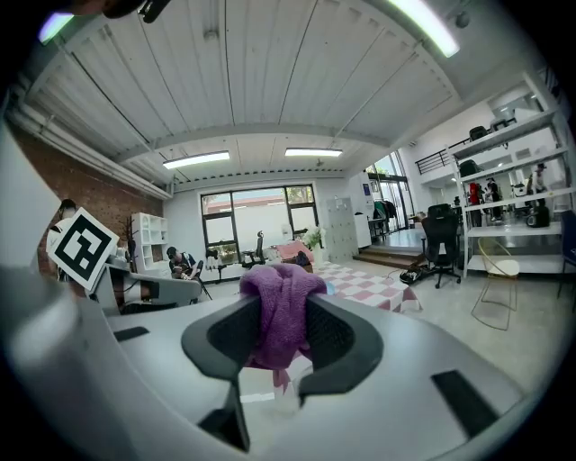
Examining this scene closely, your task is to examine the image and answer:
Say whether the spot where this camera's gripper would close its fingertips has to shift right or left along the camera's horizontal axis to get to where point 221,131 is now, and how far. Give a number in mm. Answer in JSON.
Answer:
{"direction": "left", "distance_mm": 989}

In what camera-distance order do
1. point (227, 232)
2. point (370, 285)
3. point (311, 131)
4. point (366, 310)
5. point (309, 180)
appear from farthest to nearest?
point (309, 180) → point (227, 232) → point (311, 131) → point (370, 285) → point (366, 310)

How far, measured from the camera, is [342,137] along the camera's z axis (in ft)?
7.29

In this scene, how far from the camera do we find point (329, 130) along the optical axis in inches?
85.79

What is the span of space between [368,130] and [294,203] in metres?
2.77

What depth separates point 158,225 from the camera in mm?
2554

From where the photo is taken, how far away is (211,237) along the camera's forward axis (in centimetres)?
359.1

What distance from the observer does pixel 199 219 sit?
3.34m

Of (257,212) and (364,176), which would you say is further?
(364,176)

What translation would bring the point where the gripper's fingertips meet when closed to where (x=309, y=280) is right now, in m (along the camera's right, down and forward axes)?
(0.024, -0.013, -0.011)

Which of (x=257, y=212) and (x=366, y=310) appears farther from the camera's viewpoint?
(x=257, y=212)

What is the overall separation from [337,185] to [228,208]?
3555 millimetres

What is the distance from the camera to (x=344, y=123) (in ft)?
6.75

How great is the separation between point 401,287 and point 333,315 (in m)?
0.65

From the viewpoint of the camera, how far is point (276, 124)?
1956 millimetres

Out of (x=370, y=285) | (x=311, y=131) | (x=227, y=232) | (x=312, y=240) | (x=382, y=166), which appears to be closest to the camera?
(x=370, y=285)

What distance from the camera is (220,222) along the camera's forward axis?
3.68 meters

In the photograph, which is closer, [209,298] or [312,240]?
[312,240]

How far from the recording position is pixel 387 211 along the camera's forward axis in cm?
430.7

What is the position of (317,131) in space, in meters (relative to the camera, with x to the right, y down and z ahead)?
(0.571, -1.720, 2.113)

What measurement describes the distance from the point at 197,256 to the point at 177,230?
0.91 m

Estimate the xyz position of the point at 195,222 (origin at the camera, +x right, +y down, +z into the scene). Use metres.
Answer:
(-2.442, -0.104, 3.308)

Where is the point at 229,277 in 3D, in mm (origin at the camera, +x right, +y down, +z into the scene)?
(-1524, 1382, 3388)

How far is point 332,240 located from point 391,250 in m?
1.52

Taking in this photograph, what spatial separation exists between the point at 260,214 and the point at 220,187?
137.6 cm

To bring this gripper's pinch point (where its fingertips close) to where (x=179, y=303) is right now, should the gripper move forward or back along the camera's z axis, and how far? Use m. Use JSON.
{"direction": "forward", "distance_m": 0.031}

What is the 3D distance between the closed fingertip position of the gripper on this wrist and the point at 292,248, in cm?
281.4
